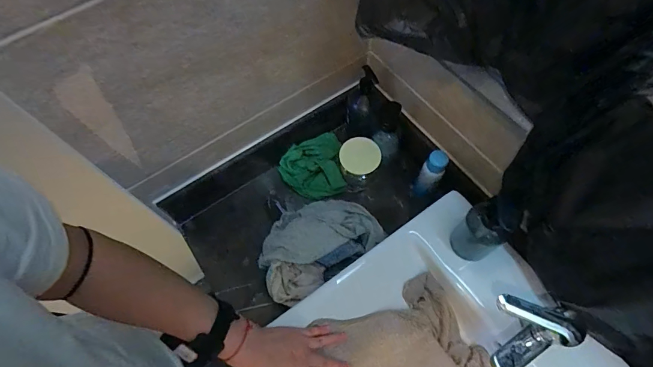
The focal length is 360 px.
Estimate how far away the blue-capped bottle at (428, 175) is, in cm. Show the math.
Endpoints: (441, 150), (418, 196)
True span ≈ 10.3 cm
Span in the image = √((441 − 418)² + (196 − 150)²) = 51 px
Depth = focal length × true span / span in the image = 360 × 10.3 / 51 = 72.7 cm
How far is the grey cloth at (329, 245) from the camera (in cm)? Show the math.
Endpoints: (268, 293), (372, 215)
True span ≈ 25.6 cm
Span in the image = √((372 − 268)² + (293 − 215)²) = 130 px
Depth = focal length × true span / span in the image = 360 × 25.6 / 130 = 70.9 cm
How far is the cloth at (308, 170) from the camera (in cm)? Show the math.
Endpoints: (277, 167), (340, 167)
True span ≈ 13.9 cm
Span in the image = 340 − 277 = 63 px
Depth = focal length × true span / span in the image = 360 × 13.9 / 63 = 79.4 cm
